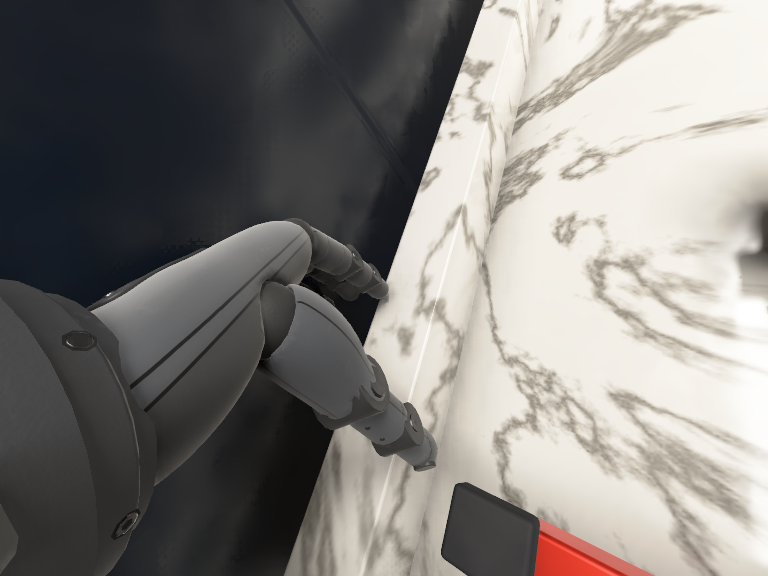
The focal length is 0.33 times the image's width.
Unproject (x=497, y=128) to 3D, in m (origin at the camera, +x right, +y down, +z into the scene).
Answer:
(0.106, -0.150, 0.266)

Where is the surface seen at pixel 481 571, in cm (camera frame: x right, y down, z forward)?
(3.2, 9.2, 9.2)

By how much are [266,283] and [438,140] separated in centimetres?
24.7

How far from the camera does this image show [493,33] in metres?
0.302

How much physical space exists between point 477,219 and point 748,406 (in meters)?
0.182

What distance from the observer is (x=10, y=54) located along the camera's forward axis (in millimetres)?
109

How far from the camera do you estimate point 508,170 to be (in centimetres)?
28.5

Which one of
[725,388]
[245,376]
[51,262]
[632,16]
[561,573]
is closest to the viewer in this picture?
[245,376]

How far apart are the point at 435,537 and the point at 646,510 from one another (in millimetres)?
117

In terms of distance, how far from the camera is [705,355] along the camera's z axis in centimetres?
15.2

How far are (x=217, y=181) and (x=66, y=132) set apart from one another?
0.196 ft

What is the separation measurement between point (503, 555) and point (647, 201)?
0.238m

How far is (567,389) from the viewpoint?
7.04 inches

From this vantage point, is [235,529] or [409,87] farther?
[409,87]

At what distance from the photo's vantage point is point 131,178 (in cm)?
13.8

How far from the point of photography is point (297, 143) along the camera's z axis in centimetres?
20.8

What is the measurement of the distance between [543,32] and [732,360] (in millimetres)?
413

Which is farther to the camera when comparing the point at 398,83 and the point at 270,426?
the point at 398,83

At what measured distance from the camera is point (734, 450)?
133 millimetres

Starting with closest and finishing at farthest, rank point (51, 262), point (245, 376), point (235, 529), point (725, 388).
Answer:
point (245, 376)
point (51, 262)
point (725, 388)
point (235, 529)

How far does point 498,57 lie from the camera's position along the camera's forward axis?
27.7cm

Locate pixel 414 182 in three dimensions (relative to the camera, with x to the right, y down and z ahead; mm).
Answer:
(36, -124, 331)

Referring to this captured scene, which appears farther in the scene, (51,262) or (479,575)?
(51,262)
